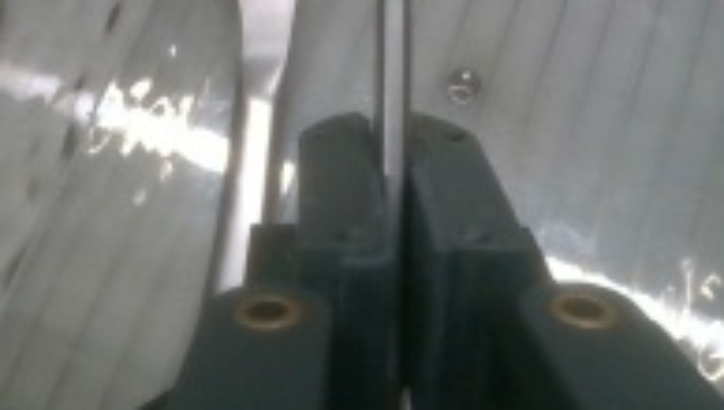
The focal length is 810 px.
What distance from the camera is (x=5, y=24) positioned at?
5.09 inches

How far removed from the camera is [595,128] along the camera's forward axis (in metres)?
0.179

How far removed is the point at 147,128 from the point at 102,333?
1.75 inches

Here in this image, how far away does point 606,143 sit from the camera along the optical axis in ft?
0.585

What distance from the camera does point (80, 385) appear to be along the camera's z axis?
0.165 meters

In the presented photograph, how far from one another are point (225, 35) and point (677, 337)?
11.5cm

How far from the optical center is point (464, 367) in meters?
0.077

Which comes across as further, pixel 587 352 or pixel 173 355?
pixel 173 355

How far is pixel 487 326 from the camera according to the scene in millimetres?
76

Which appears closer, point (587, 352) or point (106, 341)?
point (587, 352)

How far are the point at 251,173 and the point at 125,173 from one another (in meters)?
0.028

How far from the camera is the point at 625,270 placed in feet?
0.567

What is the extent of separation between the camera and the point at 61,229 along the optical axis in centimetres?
17.0

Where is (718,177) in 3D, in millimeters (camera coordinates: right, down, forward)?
(75, -6, 177)

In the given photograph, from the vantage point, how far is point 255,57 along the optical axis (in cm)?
17.7

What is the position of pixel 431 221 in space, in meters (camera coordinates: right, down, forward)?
(0.006, 0.001, 0.078)

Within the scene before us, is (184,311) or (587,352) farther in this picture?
(184,311)

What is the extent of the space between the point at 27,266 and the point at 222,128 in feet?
0.165

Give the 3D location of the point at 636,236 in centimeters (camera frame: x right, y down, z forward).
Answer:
(5.7, 0.6, 17.4)

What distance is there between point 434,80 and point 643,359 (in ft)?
0.402

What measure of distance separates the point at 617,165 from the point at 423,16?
54 mm
